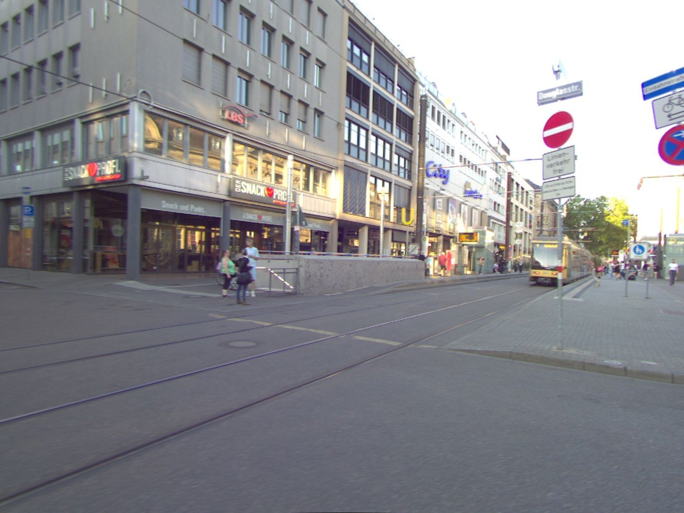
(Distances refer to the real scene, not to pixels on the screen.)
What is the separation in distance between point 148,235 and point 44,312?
1980 cm

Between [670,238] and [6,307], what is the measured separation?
52.6 m

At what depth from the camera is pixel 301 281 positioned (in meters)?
15.7

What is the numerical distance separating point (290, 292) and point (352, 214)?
17661 mm

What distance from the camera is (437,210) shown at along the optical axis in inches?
1879

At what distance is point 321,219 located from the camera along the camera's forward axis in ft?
97.5

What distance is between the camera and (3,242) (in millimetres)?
25262

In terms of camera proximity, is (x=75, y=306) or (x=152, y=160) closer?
(x=75, y=306)

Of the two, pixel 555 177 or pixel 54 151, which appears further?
pixel 54 151

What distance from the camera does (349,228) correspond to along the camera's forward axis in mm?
39609

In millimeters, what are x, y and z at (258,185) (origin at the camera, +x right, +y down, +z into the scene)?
(-4658, -3799, 23574)

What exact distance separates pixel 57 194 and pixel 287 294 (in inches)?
595

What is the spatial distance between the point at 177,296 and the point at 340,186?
18861mm

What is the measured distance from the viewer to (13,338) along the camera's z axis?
6847mm

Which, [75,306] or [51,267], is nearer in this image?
[75,306]

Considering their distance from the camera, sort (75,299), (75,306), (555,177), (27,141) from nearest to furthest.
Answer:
(555,177) < (75,306) < (75,299) < (27,141)

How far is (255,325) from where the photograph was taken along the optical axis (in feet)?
28.2

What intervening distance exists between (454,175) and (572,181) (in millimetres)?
48889

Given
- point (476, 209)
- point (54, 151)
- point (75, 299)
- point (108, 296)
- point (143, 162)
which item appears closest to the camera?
point (75, 299)

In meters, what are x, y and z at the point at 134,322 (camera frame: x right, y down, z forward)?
(-4.21, 1.29, 8.59)

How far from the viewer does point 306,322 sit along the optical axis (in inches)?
355

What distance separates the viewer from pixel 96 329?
7806 mm

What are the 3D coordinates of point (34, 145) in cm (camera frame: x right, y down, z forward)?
(-1645, -571, 2276)
